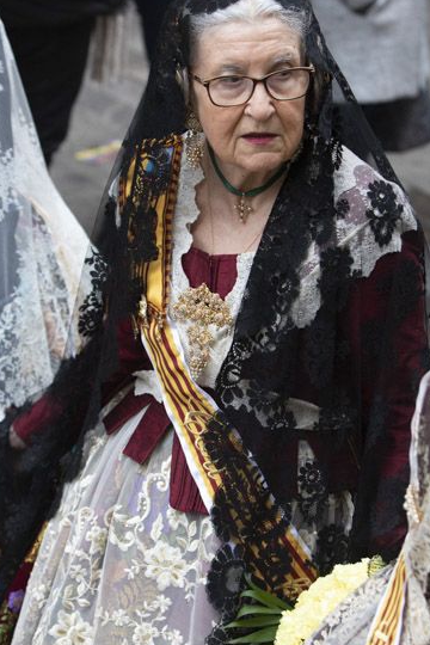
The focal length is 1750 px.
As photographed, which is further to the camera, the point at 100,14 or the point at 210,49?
the point at 100,14

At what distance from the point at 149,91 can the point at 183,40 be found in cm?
13

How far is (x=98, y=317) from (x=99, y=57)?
2.69m

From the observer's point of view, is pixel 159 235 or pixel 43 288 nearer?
pixel 159 235

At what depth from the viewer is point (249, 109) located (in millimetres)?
2802

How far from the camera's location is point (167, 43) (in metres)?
2.94

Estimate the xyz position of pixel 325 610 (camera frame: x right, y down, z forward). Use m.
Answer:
(0.16, 0.42, 2.57)

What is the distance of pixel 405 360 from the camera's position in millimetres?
2801

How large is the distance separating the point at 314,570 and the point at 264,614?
0.36ft

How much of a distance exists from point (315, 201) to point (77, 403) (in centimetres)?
62

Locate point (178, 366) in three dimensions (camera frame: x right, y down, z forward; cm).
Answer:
(-6, 7, 291)

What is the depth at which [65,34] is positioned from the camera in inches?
210

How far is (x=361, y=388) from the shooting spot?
284cm

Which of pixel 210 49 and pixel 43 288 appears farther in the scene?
pixel 43 288

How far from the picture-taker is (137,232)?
3009 millimetres

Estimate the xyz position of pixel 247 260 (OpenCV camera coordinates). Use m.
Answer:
(0.05, -0.10, 2.89)

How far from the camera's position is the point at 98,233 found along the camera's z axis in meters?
3.18

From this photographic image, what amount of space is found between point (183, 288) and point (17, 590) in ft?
2.11

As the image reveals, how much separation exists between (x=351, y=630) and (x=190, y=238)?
2.66ft

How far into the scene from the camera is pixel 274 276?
2.79m

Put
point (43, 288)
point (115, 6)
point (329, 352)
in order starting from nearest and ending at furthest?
point (329, 352), point (43, 288), point (115, 6)

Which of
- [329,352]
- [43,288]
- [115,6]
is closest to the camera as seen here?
[329,352]

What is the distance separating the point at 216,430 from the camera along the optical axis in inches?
112
